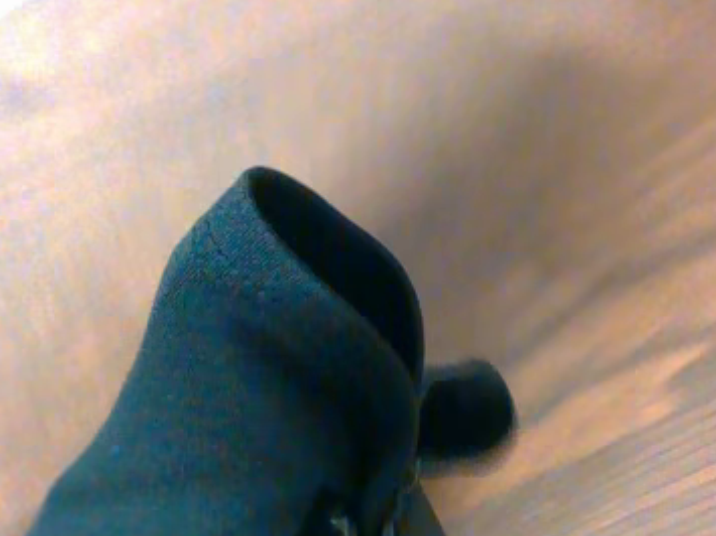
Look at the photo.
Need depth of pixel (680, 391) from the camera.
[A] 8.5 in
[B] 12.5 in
[A] 8.5 in
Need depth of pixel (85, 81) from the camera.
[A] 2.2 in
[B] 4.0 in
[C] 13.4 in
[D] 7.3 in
[C] 13.4 in
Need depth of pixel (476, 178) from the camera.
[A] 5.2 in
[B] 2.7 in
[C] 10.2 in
[C] 10.2 in
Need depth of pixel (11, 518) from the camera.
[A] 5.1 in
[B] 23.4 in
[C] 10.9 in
[C] 10.9 in
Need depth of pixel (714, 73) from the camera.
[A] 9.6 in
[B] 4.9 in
[A] 9.6 in
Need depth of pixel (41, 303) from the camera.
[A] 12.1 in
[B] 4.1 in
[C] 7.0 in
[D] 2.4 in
[A] 12.1 in
